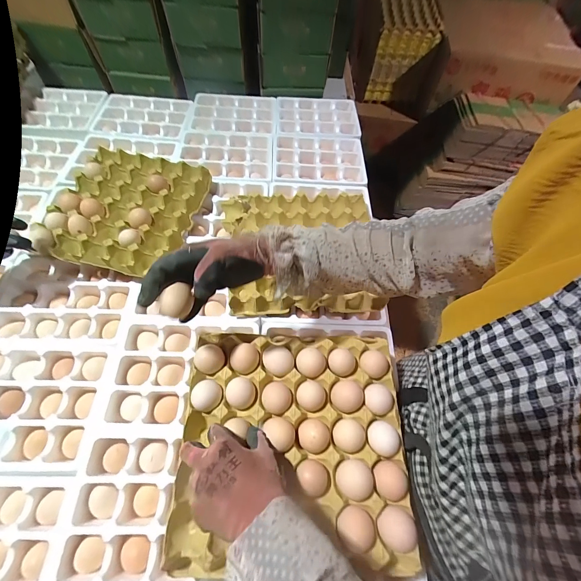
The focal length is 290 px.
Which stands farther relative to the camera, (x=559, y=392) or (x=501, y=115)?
(x=501, y=115)

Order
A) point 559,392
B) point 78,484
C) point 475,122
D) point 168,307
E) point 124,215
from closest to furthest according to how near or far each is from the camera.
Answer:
point 559,392
point 168,307
point 78,484
point 124,215
point 475,122

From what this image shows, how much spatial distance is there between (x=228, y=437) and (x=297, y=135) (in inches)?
31.80

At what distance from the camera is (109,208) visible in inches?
24.53

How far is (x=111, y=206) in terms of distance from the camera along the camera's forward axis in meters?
0.623

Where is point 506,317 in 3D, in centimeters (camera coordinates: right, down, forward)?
(15.3, 1.9, 20.7)

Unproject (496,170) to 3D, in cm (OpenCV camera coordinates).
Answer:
(109.4, -63.9, 155.3)

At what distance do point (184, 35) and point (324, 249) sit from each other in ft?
3.123

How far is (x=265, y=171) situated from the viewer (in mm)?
782

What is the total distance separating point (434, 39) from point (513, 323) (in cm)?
212.4

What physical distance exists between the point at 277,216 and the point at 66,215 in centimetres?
42.9

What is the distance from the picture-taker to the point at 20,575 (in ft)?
1.253

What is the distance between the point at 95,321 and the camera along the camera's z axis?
545 mm

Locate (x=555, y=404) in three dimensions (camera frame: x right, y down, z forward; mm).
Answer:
(159, 68, 176)

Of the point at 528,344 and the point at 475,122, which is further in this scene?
the point at 475,122

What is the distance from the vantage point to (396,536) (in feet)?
1.105

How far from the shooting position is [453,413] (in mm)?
231

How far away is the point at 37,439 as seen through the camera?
456 millimetres

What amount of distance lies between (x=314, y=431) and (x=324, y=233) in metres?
0.254

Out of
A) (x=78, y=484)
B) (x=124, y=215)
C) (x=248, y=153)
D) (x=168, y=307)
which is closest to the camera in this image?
(x=168, y=307)

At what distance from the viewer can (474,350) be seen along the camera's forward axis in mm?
221

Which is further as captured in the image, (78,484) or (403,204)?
(403,204)

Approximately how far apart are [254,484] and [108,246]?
1.654ft
